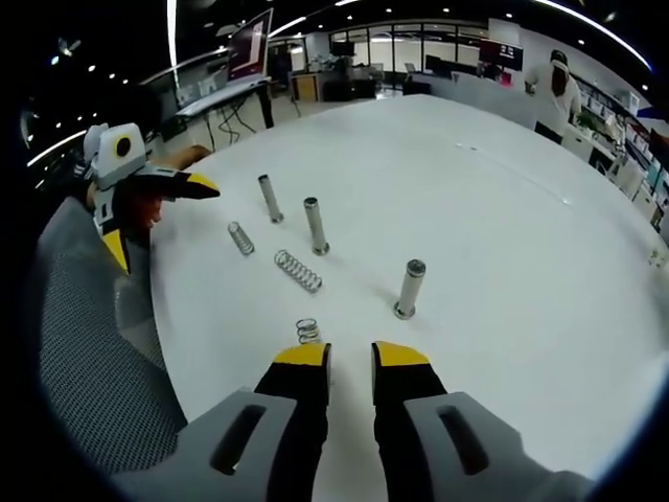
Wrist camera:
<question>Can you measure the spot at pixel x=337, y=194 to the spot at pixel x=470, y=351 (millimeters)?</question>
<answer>233 mm</answer>
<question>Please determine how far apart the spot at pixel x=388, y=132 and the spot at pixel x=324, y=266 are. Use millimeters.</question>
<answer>385 mm</answer>
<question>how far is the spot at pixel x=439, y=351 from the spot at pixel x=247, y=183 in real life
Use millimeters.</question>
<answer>351 mm</answer>
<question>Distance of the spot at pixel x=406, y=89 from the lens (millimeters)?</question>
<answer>3471 mm</answer>
